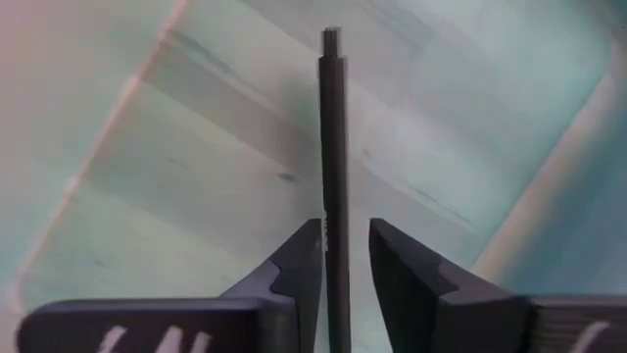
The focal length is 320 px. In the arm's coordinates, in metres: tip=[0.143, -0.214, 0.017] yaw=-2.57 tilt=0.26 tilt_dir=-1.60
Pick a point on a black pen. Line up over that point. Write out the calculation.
Black pen: pixel (332, 147)
Going straight down, the gripper lands at: (336, 214)
Gap right in the image ≈ -0.002 m
Gap up in the image ≈ 0.028 m
Image right, in the arm's axes = (cos(yaw), sin(yaw)) = (cos(-2.57), sin(-2.57)) = (-0.841, -0.541)
Image up, in the arm's axes = (-sin(yaw), cos(yaw)) = (0.541, -0.841)
Move = gap right × image right + gap up × image up = -0.002 × (-0.841, -0.541) + 0.028 × (0.541, -0.841) = (0.017, -0.022) m
Target = tip + move = (0.143, -0.214) + (0.017, -0.022) = (0.160, -0.236) m
Length of the move = √(0.017² + (-0.022)²) = 0.028 m
Lined up before moving (within 0.02 m)? 0.028 ≥ 0.02, so no
